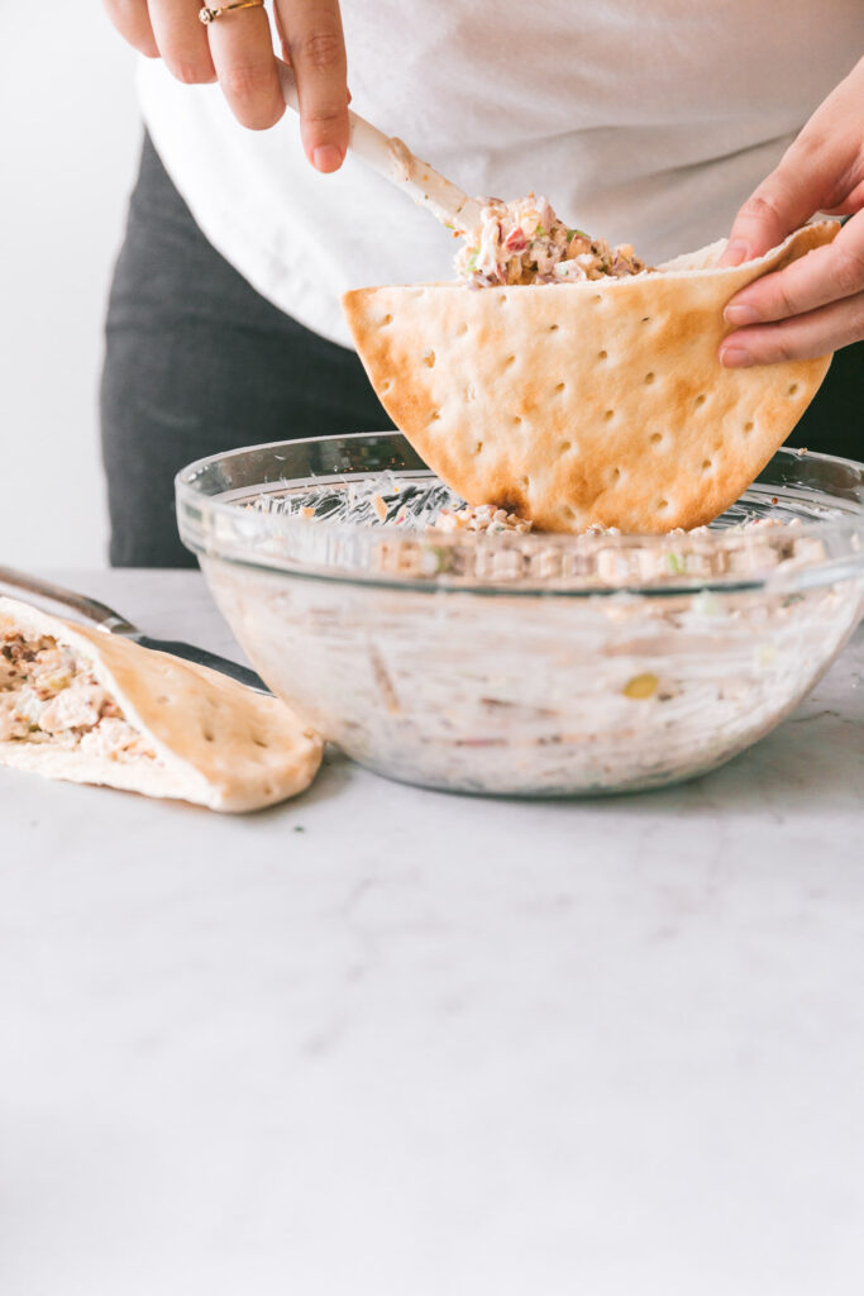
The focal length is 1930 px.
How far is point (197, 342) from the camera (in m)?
1.03
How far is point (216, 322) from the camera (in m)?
1.02
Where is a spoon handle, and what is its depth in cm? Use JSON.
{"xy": [400, 167], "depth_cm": 72.9}
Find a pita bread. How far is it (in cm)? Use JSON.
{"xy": [587, 389], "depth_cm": 69.6}
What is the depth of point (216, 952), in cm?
55.3
